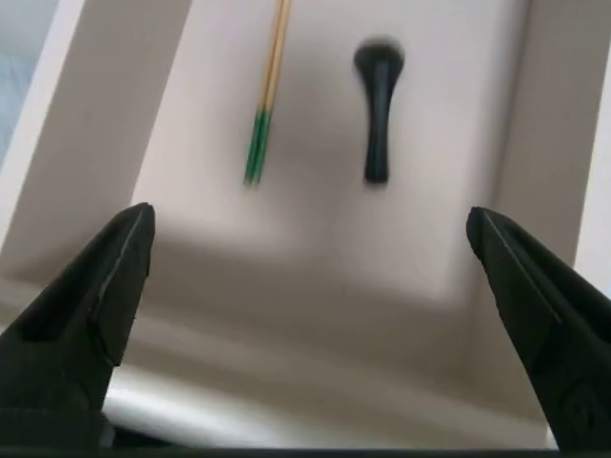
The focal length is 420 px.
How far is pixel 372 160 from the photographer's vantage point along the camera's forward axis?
1.271 ft

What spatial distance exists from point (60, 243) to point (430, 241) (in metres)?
0.307

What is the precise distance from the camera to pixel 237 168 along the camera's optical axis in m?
0.395

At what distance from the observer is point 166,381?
0.210 metres

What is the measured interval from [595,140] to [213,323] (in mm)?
313

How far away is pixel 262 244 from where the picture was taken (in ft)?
1.260

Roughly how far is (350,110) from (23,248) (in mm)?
298

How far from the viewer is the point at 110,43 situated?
0.308m

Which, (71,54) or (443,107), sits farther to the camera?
(443,107)

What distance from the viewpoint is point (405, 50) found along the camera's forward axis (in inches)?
16.26

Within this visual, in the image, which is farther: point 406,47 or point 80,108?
point 406,47

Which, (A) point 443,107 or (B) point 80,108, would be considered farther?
(A) point 443,107

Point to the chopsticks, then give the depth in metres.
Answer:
(270, 89), 0.405 metres

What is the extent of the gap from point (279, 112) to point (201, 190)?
107mm

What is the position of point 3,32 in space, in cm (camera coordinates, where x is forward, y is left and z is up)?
(60.0, 45.9, 29.9)

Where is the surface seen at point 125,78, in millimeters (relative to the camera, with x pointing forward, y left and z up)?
(338, 151, 126)

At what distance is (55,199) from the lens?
28.7 cm

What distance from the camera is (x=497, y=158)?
0.389 meters
